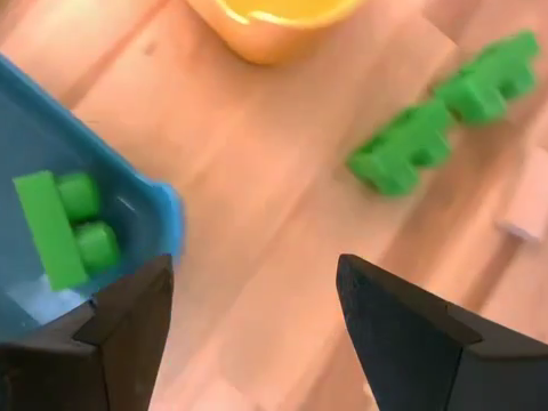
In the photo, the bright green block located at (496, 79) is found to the right of the gripper.
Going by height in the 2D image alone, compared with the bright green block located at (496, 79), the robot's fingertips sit lower.
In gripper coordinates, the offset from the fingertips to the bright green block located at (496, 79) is 16.8 cm right, 5.4 cm up and 16.3 cm forward.
